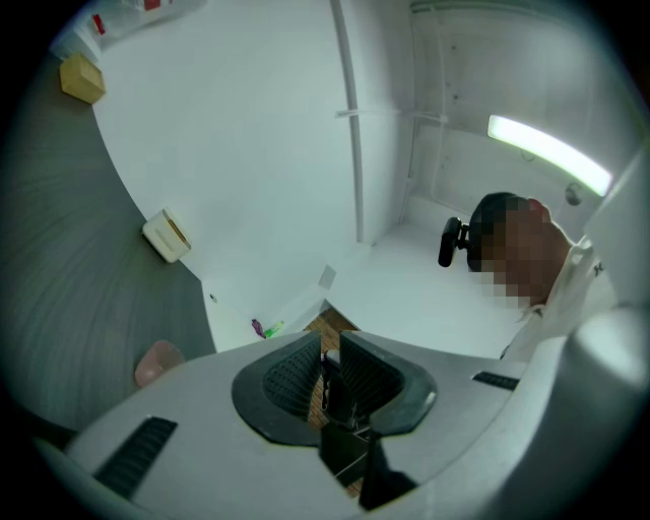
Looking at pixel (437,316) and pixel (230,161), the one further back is pixel (437,316).
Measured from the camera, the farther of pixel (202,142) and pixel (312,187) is pixel (312,187).
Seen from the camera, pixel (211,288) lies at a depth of 0.737 m.
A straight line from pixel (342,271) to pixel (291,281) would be 0.494 m long.
